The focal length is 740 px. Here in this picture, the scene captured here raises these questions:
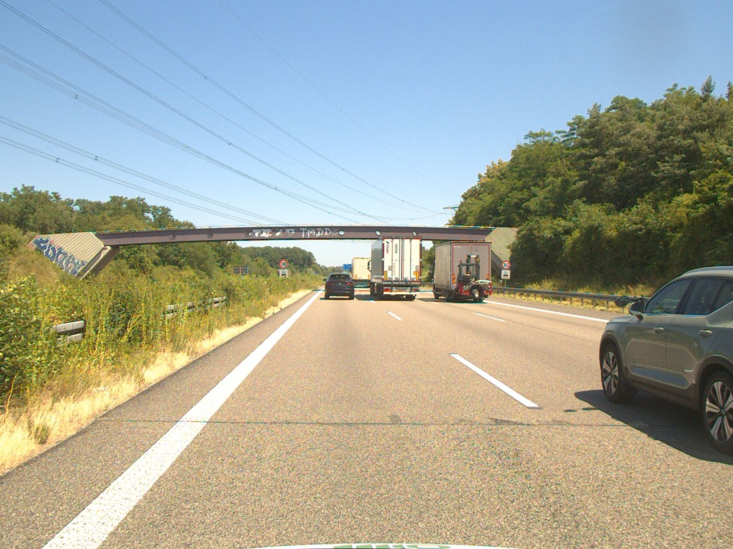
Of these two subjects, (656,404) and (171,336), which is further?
(171,336)

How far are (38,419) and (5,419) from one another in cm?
99

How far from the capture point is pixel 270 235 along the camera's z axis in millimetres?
79224

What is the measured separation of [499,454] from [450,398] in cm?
280

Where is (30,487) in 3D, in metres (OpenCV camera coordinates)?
(-2.41, 1.46, 5.27)

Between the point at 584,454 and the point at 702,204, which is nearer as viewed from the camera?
the point at 584,454

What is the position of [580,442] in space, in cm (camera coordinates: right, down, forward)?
(198, 149, 691)

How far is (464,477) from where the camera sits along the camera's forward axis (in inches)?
225

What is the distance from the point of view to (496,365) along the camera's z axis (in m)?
12.7

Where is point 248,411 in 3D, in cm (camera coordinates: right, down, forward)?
(-131, 145, 821)

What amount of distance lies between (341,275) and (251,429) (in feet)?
133

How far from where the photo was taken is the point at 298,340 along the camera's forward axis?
57.4 ft

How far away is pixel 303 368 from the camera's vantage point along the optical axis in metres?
12.2

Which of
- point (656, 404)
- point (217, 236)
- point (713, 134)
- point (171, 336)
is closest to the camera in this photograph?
point (656, 404)

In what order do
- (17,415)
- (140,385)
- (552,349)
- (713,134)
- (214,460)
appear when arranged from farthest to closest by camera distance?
(713,134) > (552,349) > (140,385) > (17,415) > (214,460)

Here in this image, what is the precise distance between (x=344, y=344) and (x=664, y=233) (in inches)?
1229

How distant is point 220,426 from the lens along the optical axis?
7531 mm

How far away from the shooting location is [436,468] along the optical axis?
5.99 m

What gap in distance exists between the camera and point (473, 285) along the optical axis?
146ft

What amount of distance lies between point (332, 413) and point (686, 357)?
12.2 feet

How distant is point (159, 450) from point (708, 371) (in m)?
5.13

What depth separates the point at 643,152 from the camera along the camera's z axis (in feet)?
166

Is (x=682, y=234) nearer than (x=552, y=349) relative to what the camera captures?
No
